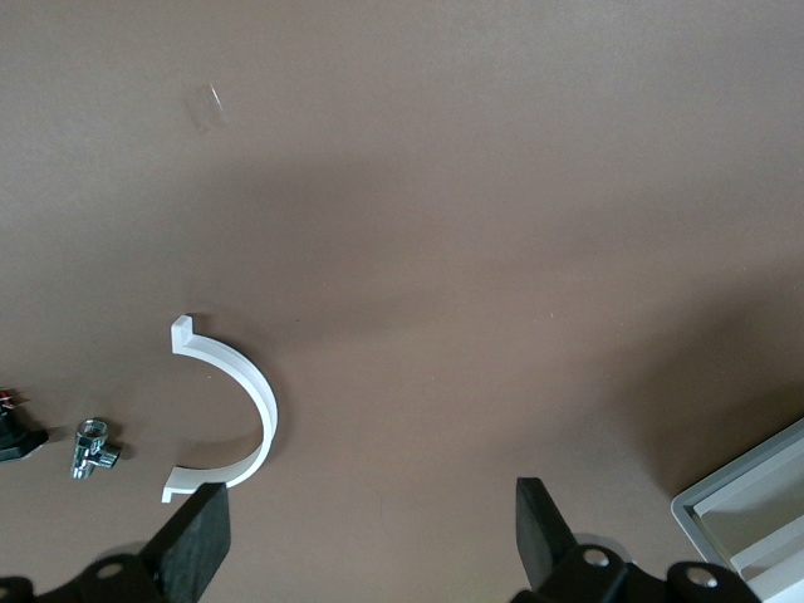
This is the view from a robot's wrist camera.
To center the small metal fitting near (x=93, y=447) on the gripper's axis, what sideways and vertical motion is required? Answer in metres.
Left by 0.28m / down by 0.09m.
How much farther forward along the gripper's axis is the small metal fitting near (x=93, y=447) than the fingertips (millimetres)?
Roughly 270mm.
